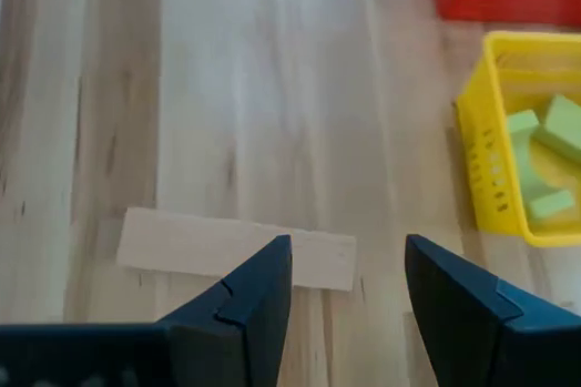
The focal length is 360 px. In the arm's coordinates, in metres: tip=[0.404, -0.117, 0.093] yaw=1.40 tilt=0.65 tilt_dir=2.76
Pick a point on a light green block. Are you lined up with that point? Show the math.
Light green block: at (547, 199)
Where the gripper would land if lowered straight down: (310, 267)
Offset right in the picture ≈ 0.131 m
Offset up in the picture ≈ 0.038 m
Picture right, in the arm's axes = (cos(yaw), sin(yaw)) = (cos(1.40), sin(1.40)) = (0.170, 0.985)
Picture up, in the arm's axes = (-sin(yaw), cos(yaw)) = (-0.985, 0.170)
Move = offset right × picture right + offset up × picture up = 0.131 × (0.170, 0.985) + 0.038 × (-0.985, 0.170) = (-0.015, 0.135) m
Goal = tip + move = (0.404, -0.117) + (-0.015, 0.135) = (0.389, 0.018) m
Distance to move = √((-0.015)² + 0.135²) = 0.136 m
Lined up (within 0.02 m)? 0.136 ≥ 0.02, so no
